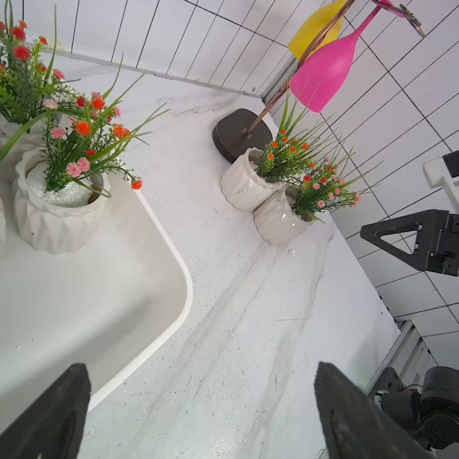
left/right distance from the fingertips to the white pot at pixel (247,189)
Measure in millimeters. right by 91
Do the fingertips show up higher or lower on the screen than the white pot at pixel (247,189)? lower
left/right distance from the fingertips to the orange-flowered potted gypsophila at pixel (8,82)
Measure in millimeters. left by 150
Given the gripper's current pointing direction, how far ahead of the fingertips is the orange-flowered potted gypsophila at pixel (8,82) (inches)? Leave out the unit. 6.8
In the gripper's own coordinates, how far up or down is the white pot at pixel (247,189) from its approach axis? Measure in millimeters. down by 68
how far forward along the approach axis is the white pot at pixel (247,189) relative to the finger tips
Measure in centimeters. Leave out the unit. 38.5
